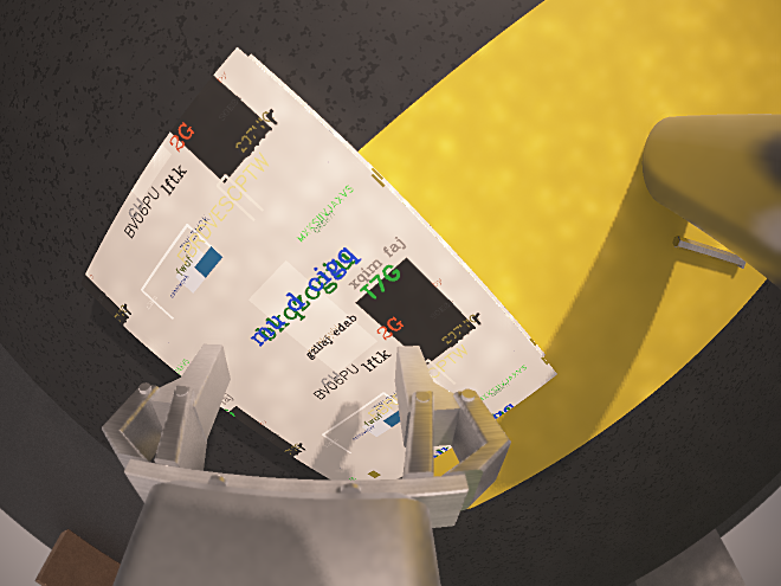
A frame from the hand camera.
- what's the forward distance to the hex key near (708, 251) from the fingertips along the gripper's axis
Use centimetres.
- Around 3.8 cm forward.
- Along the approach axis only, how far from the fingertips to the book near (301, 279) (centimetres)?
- Still 3.6 cm.
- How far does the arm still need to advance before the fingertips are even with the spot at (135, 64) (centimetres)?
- Close to 6.6 cm.
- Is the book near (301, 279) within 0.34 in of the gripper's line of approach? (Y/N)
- N
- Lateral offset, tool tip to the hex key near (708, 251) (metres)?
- Looks like 0.244 m to the right.
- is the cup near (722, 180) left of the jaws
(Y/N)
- N
